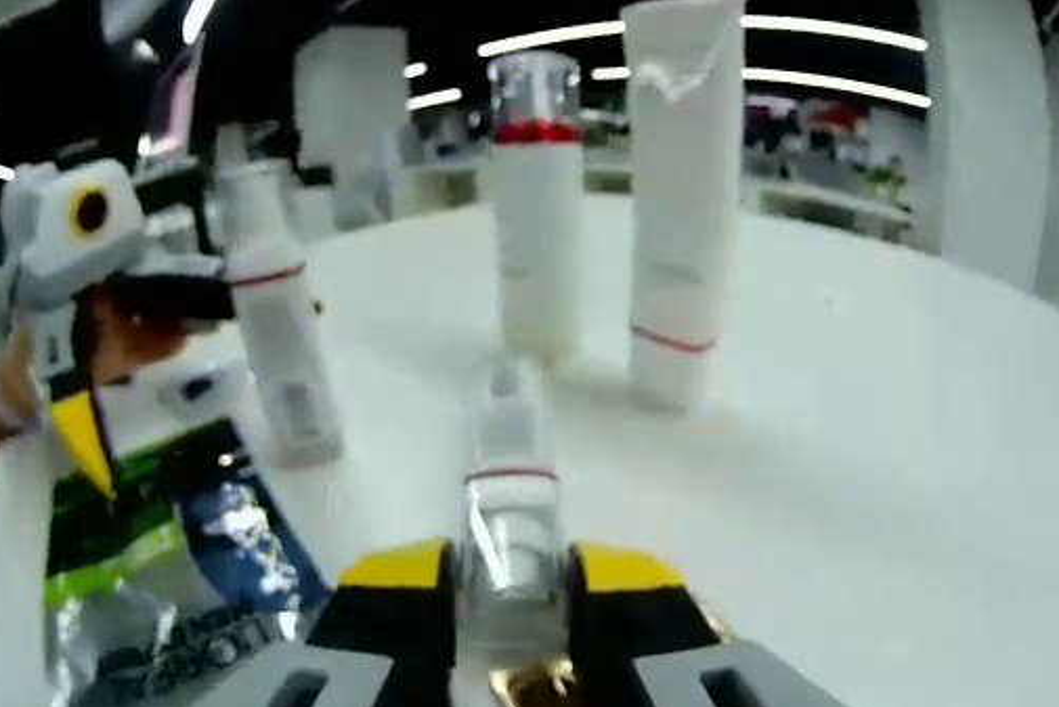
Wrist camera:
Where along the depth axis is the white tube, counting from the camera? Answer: The depth is 16.1 centimetres.
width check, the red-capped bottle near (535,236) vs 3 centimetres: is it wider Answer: yes
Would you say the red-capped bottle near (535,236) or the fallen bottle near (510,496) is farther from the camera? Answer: Looks like the red-capped bottle.
